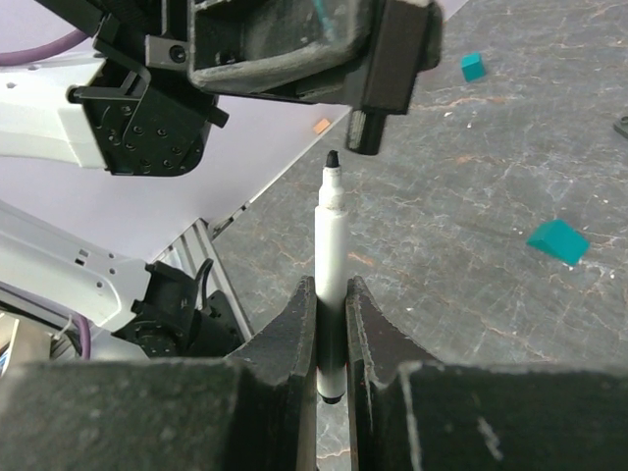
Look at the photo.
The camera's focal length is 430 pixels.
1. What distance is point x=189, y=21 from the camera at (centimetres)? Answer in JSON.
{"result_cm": 14.1}
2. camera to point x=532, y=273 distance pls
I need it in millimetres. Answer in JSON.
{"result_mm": 370}
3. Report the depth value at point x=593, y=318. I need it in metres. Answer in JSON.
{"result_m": 0.321}
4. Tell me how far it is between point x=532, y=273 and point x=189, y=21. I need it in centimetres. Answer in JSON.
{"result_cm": 34.6}
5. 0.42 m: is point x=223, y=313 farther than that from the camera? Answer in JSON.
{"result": true}
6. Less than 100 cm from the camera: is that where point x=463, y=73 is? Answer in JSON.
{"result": true}
